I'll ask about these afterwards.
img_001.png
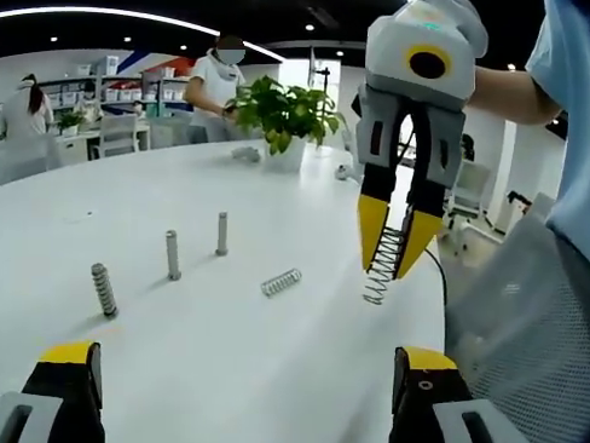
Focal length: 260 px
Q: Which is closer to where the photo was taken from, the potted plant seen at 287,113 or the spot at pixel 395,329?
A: the spot at pixel 395,329
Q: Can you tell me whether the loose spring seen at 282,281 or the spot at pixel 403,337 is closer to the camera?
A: the spot at pixel 403,337
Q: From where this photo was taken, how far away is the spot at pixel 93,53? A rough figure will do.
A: 322cm
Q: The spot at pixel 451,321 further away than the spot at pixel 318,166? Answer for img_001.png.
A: nope
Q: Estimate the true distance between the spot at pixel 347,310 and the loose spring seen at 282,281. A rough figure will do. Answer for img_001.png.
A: 8cm
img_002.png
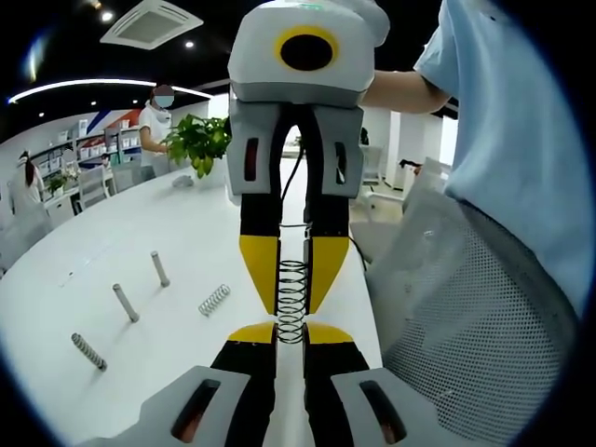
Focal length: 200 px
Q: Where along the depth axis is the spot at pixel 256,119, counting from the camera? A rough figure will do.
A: 10cm
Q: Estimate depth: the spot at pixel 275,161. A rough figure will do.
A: 11cm
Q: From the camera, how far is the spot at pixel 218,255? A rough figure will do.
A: 34cm
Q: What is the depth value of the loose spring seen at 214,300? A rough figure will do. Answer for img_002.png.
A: 23cm
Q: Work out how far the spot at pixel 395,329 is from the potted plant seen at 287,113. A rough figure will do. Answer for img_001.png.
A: 72cm
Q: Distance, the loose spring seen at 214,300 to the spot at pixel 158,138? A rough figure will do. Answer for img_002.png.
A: 151cm
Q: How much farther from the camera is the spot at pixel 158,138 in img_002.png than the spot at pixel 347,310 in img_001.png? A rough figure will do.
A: 85cm
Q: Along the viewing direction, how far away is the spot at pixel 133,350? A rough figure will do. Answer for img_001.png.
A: 16cm
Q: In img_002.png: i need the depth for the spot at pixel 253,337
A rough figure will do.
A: 8cm
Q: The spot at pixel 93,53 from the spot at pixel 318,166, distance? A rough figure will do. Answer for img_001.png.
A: 577cm
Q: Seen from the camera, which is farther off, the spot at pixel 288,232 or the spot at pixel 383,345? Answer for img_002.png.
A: the spot at pixel 288,232
